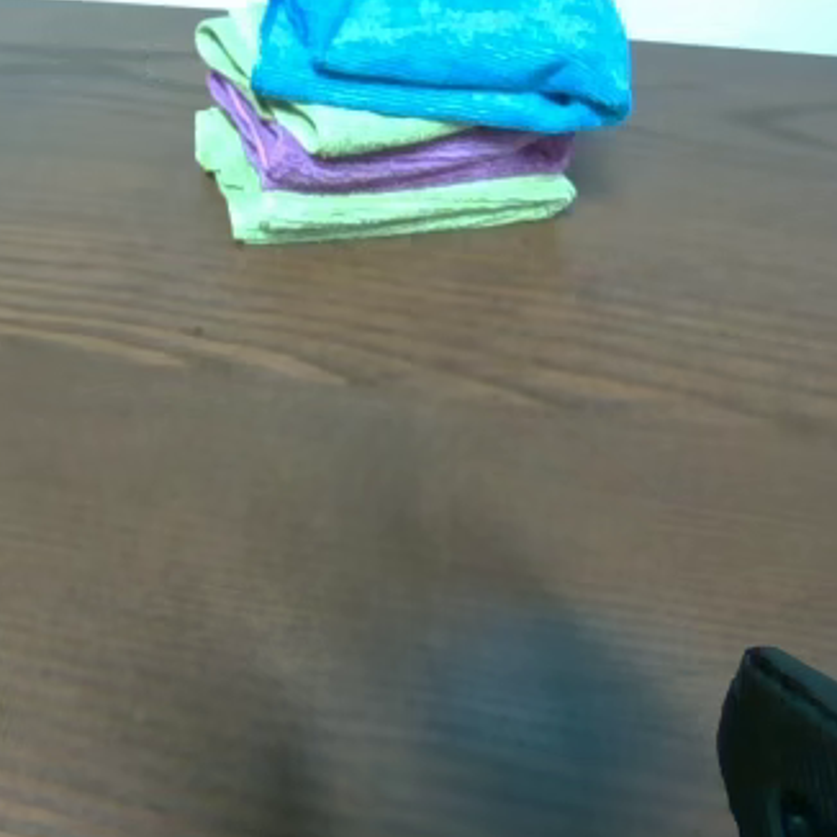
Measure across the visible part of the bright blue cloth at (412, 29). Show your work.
True span: about 14.5 cm
Endpoints: (263, 29), (622, 29)
Span in the image = 622 - 263 = 359 px
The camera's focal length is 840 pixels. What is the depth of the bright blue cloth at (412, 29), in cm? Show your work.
Distance = focal length * true span / span in the image = 840 * 14.5 / 359 = 33.9 cm
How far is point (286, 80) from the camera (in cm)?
33.0
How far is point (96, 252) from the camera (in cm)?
37.1
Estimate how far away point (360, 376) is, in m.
0.319
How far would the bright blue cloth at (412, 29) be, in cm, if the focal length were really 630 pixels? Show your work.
Distance = focal length * true span / span in the image = 630 * 14.5 / 359 = 25.4 cm
